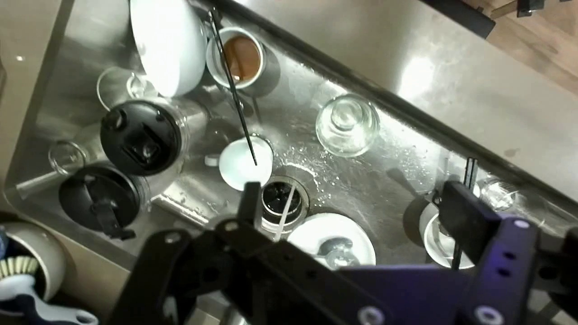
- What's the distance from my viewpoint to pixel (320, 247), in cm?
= 60.1
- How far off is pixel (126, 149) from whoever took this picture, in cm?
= 40.7
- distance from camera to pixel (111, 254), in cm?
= 56.8
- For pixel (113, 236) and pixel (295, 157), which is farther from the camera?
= pixel (295, 157)
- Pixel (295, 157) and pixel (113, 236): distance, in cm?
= 31.4
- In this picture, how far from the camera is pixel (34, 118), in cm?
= 46.8
